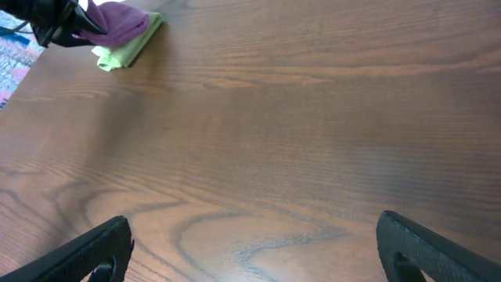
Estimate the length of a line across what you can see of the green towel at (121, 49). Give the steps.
Actual size ~ 16.0 cm
Endpoints: (98, 65), (158, 26)
Size in pixels = sqrt((158 - 98)**2 + (65 - 26)**2) = 72 px
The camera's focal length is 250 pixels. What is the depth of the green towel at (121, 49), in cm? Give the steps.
Depth = focal length * actual size / size in pixels = 250 * 16.0 / 72 = 55.6 cm
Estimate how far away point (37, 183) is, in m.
0.49
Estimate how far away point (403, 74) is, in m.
0.28
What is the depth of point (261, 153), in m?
0.32
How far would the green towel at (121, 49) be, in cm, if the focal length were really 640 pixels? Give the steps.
Depth = focal length * actual size / size in pixels = 640 * 16.0 / 72 = 142.2 cm
